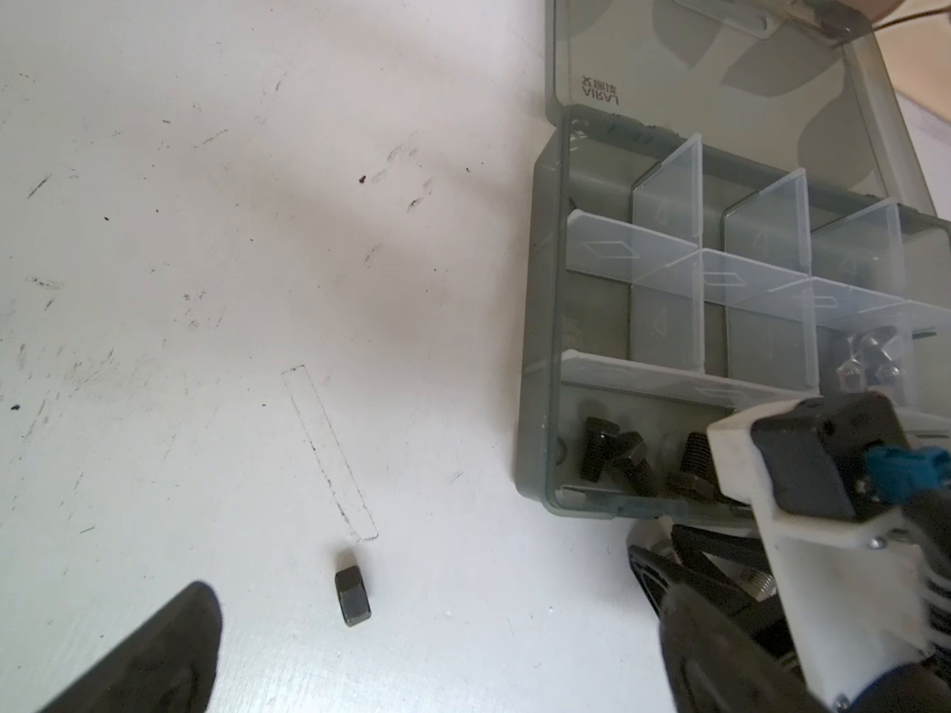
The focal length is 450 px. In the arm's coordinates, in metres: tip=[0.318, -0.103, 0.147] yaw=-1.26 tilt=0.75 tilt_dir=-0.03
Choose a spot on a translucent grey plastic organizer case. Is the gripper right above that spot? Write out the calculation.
Translucent grey plastic organizer case: at (747, 266)
Going straight down, the gripper lands at: (361, 530)
Offset right in the picture: about 0.193 m
Offset up in the picture: about 0.127 m
Picture right, in the arm's axes = (cos(yaw), sin(yaw)) = (cos(-1.26), sin(-1.26)) = (0.306, -0.952)
Picture up, in the arm's axes = (-sin(yaw), cos(yaw)) = (0.952, 0.306)
Move = offset right * picture right + offset up * picture up = 0.193 * (0.306, -0.952) + 0.127 * (0.952, 0.306) = (0.180, -0.145) m
Goal = tip + move = (0.318, -0.103) + (0.180, -0.145) = (0.498, -0.248) m
Length of the move = sqrt(0.180^2 + (-0.145)^2) = 0.231 m
Lined up (within 0.02 m)? 0.231 >= 0.02, so no
